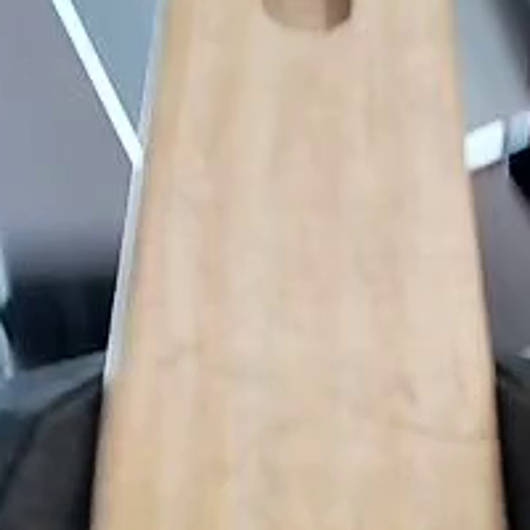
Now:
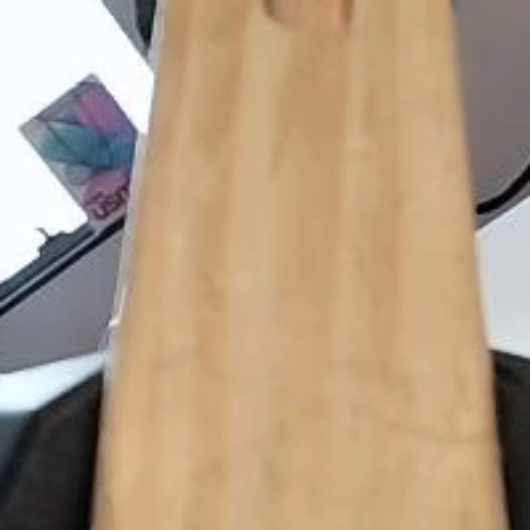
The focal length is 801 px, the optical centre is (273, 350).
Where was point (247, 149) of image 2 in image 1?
moved
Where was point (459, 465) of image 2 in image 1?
moved
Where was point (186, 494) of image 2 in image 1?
moved
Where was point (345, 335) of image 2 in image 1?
moved
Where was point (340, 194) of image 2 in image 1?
moved
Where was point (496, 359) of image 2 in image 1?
on the gripper
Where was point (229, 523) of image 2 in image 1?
moved
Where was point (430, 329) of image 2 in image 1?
moved
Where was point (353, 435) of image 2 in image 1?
moved
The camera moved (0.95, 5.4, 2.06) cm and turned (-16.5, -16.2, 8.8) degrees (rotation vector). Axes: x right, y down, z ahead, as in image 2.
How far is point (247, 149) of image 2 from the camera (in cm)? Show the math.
Same point in image 1: it moved, so can't triangulate
Estimated depth ≈ 8.9 cm
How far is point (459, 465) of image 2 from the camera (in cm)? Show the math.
Same point in image 1: it moved, so can't triangulate
Estimated depth ≈ 7.2 cm
